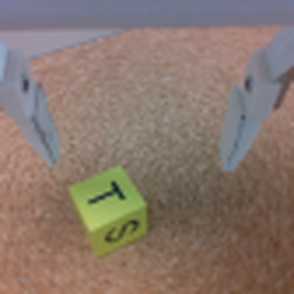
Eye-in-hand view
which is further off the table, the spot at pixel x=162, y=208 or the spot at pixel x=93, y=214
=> It's the spot at pixel x=93, y=214.
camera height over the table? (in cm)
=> It's 21.3 cm up.
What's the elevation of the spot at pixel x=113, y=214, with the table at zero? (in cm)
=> Its height is 3.4 cm.
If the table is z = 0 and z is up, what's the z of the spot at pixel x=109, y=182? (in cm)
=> It's 3.4 cm up.
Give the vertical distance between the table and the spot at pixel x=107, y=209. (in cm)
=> Its height is 3.4 cm.
